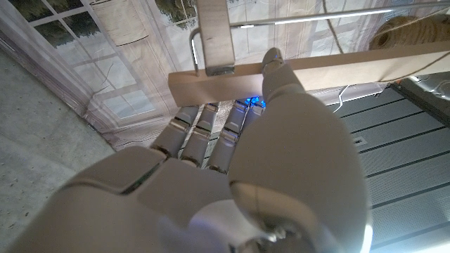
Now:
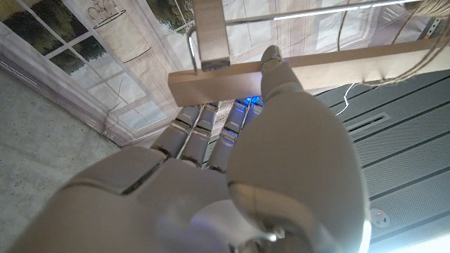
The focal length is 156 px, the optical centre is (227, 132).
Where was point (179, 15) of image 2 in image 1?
[181, 9]
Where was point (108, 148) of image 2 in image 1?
[86, 133]
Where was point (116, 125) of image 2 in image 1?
[99, 109]
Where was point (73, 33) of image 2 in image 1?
[66, 4]
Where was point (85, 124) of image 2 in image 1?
[64, 103]
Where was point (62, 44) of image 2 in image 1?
[52, 14]
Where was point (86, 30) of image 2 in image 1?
[81, 5]
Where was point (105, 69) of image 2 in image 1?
[95, 49]
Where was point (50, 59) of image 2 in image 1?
[36, 27]
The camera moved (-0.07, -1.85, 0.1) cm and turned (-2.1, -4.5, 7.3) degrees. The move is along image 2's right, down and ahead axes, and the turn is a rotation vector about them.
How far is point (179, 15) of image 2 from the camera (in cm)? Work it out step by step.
Match in image 1: (181, 9)
Lens distortion: small, but non-square pixels can throw off triangulation
Estimated depth ≈ 48.1 cm
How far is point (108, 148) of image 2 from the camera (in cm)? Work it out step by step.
Match in image 1: (86, 133)
Lens distortion: small
With the camera's turn undone = (86, 133) rotated by (2.1, 4.5, -7.3) degrees = (108, 143)
Disparity in y = 143 − 148 = -5 px, too small to triangulate
Estimated depth ≈ 79.5 cm
